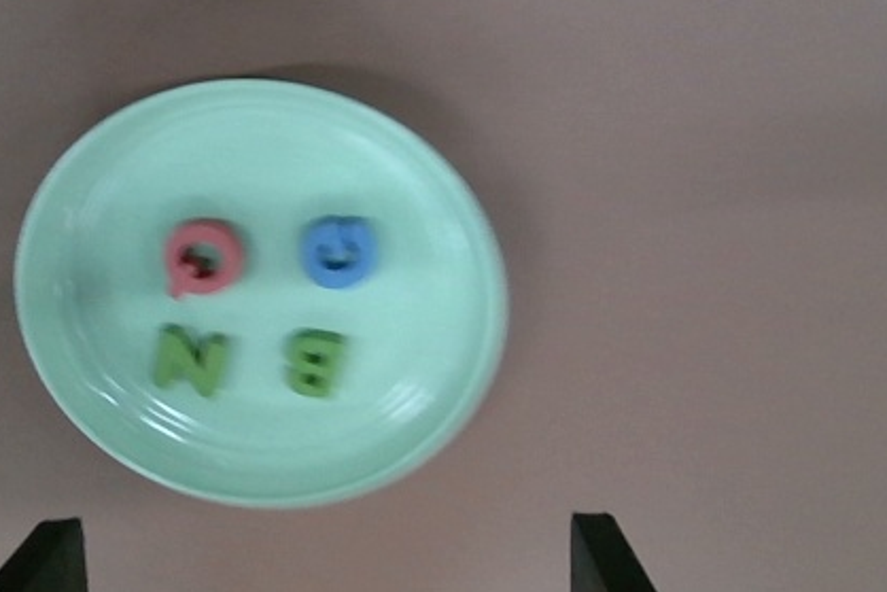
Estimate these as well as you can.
<question>Must the end effector translate rightward to align with the plate seen at column 62, row 206? (yes/no)</question>
<answer>no</answer>
<question>In image space from the wrist cam, does the gripper go up or down toward the plate seen at column 62, row 206?</question>
<answer>up</answer>
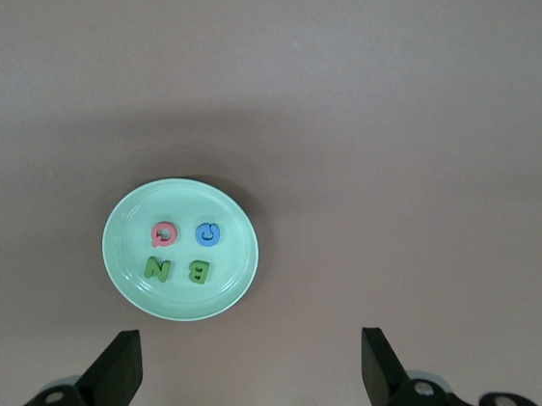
<question>Must the end effector translate rightward to align with the mint plate seen at column 230, row 256? (yes/no)</question>
<answer>no</answer>
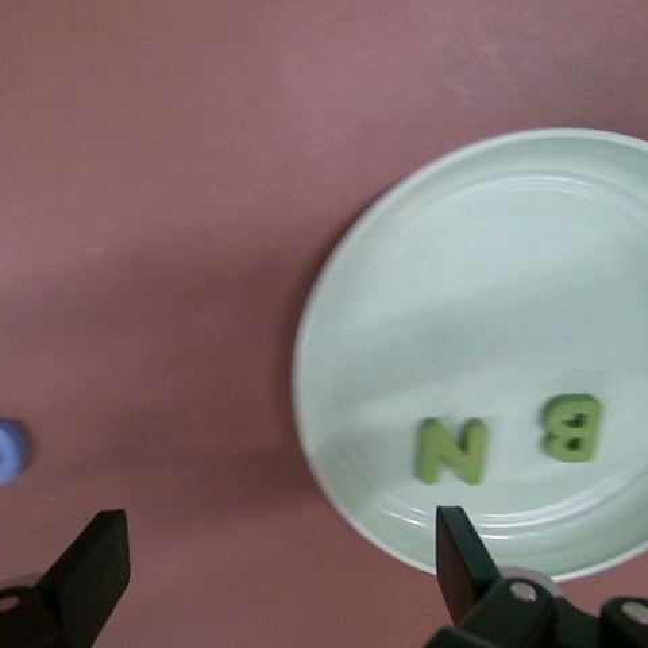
<question>Must the end effector translate rightward to align with the mint plate seen at column 529, row 174? (yes/no)</question>
<answer>yes</answer>
